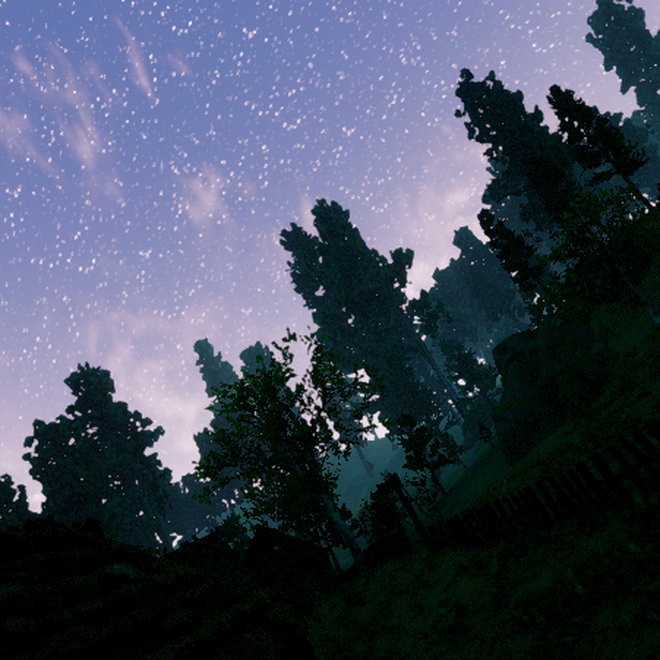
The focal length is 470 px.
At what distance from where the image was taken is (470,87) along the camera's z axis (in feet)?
251

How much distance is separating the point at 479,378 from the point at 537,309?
46.5 feet

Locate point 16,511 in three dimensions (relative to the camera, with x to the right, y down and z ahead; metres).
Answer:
(-48.75, 28.99, 77.09)

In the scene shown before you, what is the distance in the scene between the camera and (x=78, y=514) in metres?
77.4

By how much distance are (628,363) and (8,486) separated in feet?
293

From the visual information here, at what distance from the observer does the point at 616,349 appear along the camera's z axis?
3781cm

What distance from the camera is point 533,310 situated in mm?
67767

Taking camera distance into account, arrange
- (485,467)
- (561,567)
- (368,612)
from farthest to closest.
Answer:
1. (485,467)
2. (368,612)
3. (561,567)

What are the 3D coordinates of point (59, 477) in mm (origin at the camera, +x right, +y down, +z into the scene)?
(-43447, 24443, 79330)

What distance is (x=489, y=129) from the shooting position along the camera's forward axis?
2928 inches

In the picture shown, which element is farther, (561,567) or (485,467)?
(485,467)

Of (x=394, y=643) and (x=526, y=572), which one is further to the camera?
(x=394, y=643)

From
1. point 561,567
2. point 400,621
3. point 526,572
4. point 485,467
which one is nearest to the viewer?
point 561,567

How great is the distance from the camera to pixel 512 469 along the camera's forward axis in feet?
117

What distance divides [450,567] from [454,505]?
29978 millimetres

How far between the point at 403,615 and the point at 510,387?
40.9m

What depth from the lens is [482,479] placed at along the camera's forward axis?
155 ft

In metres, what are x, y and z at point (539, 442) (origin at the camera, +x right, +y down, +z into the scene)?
(18.47, 9.90, 38.83)

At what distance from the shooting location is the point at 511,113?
7338cm

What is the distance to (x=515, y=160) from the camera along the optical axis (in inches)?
2858

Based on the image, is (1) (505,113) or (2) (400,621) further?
(1) (505,113)

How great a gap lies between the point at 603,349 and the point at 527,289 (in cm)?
1839

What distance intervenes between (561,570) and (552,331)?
4521cm
